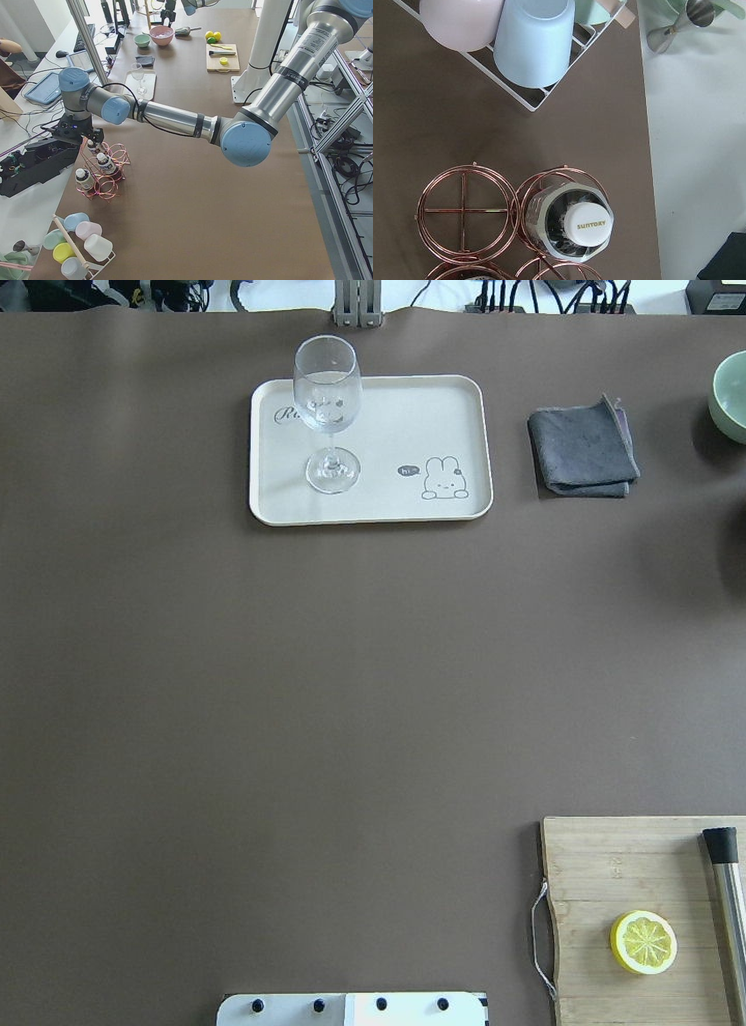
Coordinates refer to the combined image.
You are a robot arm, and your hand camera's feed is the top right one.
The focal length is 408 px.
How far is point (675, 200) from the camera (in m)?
0.655
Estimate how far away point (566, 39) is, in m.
0.363
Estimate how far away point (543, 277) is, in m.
0.483
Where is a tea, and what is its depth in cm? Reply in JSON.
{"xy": [578, 220], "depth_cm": 27.6}
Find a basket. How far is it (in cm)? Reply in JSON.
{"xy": [464, 205], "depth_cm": 46.2}
